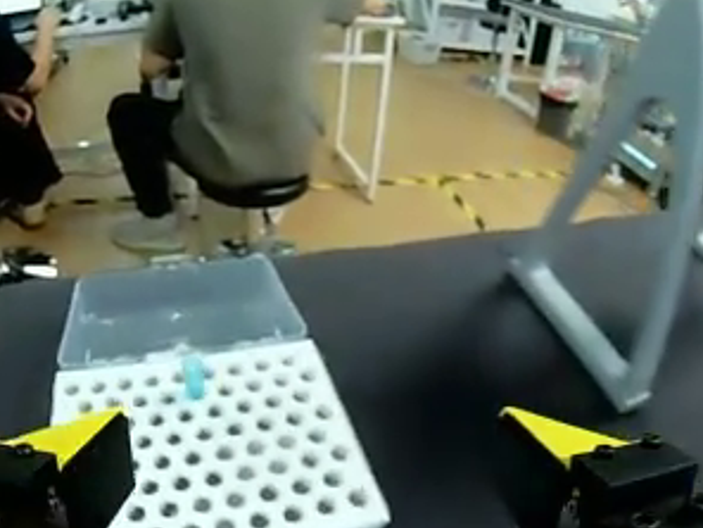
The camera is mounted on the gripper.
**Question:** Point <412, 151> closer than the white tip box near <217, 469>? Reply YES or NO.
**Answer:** NO

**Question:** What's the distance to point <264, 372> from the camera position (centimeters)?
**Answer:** 22.8 centimeters

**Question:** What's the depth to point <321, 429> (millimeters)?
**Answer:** 209 millimeters

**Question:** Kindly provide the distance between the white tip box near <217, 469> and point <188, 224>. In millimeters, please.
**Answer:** 1724 millimeters

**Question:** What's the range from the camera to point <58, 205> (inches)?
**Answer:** 71.0 inches

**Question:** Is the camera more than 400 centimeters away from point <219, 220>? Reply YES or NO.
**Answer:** NO

